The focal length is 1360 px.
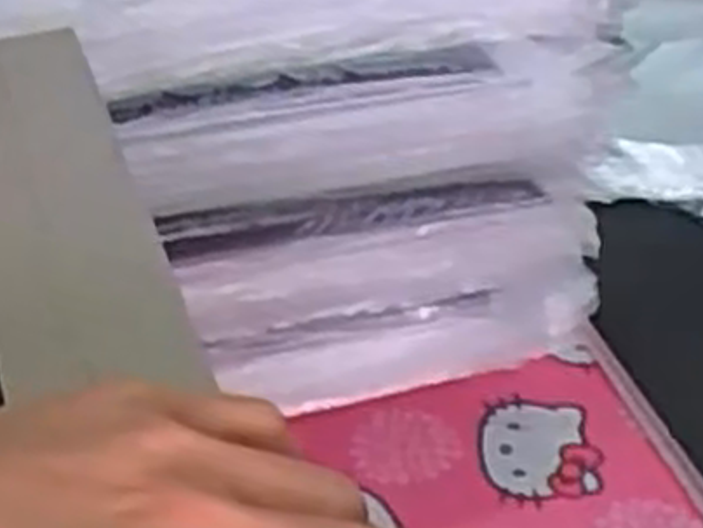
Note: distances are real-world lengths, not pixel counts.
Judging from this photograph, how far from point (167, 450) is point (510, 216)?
1.758 feet

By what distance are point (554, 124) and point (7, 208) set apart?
1.390ft

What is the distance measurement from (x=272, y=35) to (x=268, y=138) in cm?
5.9

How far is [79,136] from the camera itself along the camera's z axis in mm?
430

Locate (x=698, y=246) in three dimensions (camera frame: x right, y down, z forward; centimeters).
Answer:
(25.1, -1.3, 100.4)

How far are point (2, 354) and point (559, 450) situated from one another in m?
0.58

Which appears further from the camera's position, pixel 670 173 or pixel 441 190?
pixel 670 173

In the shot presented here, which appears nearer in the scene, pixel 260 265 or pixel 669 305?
pixel 260 265

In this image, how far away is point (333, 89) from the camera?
2.366 feet

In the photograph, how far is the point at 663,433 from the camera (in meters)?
0.89

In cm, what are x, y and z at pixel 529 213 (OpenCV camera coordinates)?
(10.3, -3.0, 79.9)

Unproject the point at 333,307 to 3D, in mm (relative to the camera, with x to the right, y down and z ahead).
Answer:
(-11, 25, 788)

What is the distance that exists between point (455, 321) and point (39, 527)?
59.0 cm

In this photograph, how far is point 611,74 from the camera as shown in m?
0.84

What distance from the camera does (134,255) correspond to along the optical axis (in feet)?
1.24

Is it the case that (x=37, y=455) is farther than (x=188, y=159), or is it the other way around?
(x=188, y=159)

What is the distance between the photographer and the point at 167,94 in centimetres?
69.9

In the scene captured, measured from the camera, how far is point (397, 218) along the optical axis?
772 millimetres

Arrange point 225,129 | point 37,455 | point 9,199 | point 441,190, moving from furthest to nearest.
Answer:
1. point 441,190
2. point 225,129
3. point 9,199
4. point 37,455

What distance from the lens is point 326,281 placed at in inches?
30.31

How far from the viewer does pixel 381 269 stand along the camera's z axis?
775 millimetres

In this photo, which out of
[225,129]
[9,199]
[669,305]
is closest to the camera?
[9,199]

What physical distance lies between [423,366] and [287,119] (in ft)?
0.72
